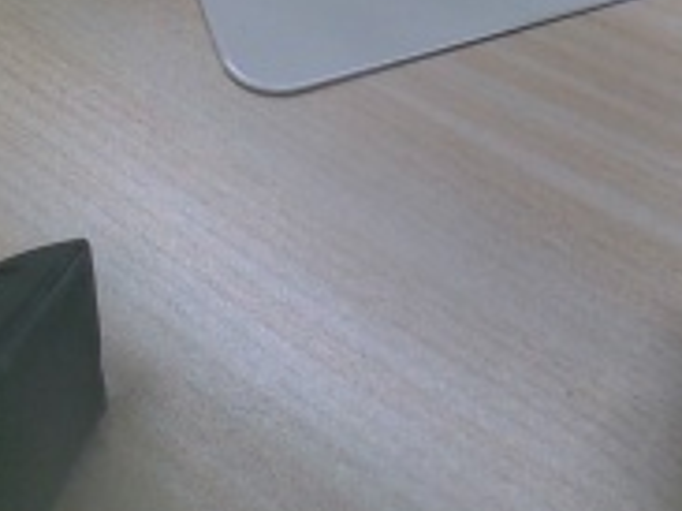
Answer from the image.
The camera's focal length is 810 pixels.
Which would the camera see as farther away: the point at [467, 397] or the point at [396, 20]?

The point at [396, 20].

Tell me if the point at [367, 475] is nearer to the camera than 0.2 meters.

Yep.

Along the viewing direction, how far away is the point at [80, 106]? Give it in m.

About 0.127 meters.

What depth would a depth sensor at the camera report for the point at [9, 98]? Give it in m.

About 0.128 meters.

